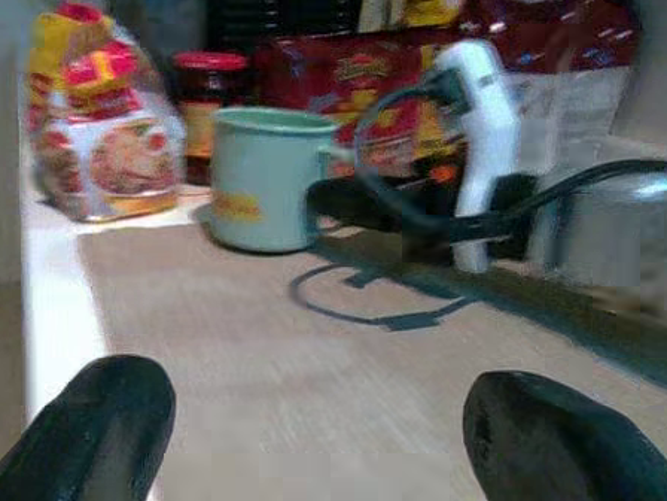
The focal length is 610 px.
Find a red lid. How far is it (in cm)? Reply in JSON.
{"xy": [194, 58], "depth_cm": 50.4}
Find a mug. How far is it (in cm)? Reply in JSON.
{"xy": [270, 151], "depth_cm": 37.8}
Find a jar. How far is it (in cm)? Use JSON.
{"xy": [215, 79], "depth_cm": 50.5}
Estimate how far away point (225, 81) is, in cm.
50.7
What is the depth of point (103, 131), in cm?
43.9
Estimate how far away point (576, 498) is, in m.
0.069
